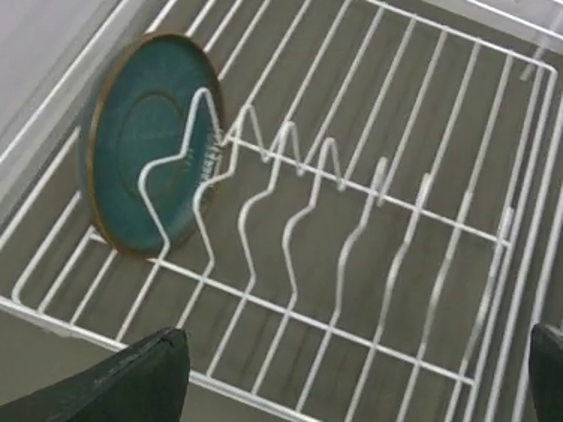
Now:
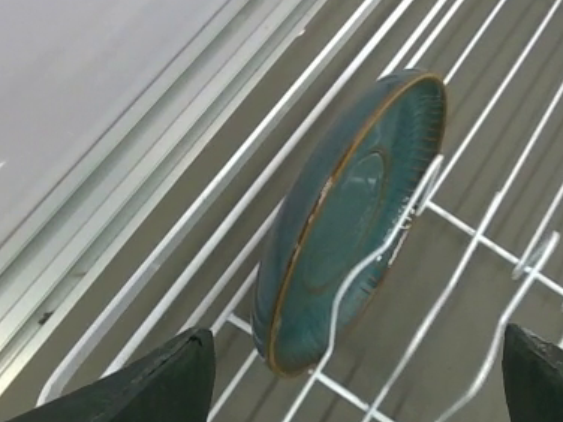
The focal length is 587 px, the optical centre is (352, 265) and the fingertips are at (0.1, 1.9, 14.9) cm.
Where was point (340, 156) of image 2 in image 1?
[106, 88]
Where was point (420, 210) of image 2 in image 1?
[222, 142]
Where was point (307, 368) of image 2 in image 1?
[146, 253]
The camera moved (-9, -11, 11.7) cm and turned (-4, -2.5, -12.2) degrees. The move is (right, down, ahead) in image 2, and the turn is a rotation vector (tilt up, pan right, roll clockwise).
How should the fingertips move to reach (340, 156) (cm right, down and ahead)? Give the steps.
Match in image 1: (106, 88)
Lens distortion: small
Corrected for the turn = (106, 88) rotated by (4, 2.5, 12.2) degrees = (177, -1)
Shift in x = 177 - 340 = -163 px
Pixels from centre = 177 - 352 = -175 px
Depth = (focal length * move right - pixels from centre * move ahead) / shift = (587 * (-9) - (-175) * 11.7) / (-163) = (-5283 - (-2047.5)) / (-163) = -3235.5 / (-163) = 19.8 cm
Right of the camera = (x - centre x) * depth / focal length = (340 - 352) * 19.8 / 587 = -0.4 cm
Down from the camera = (y - centre y) * depth / focal length = (156 - 265) * 19.8 / 587 = -3.7 cm
Offset = (right, down, depth) - fingertips = (-0.4, -3.7, 19.8) - (0.1, 1.9, 14.9) = (-0.5, -5.6, 4.9) cm
Is that point where the fingertips would close? no
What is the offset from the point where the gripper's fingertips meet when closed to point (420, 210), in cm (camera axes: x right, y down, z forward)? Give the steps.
Match in image 1: (222, 142)
Lens distortion: small
Corrected for the turn = (222, 142) rotated by (4, 2.5, 12.2) degrees = (280, 77)
Shift in x = 280 - 420 = -140 px
Pixels from centre = 280 - 352 = -72 px
Depth = (focal length * move right - pixels from centre * move ahead) / shift = (587 * (-9) - (-72) * 11.7) / (-140) = (-5283 - (-842.4)) / (-140) = -4440.6 / (-140) = 31.7 cm
Right of the camera = (x - centre x) * depth / focal length = (420 - 352) * 31.7 / 587 = 3.7 cm
Down from the camera = (y - centre y) * depth / focal length = (210 - 265) * 31.7 / 587 = -3.0 cm
Offset = (right, down, depth) - fingertips = (3.7, -3.0, 31.7) - (0.1, 1.9, 14.9) = (3.6, -4.9, 16.8) cm
Is that point where the fingertips would close? no
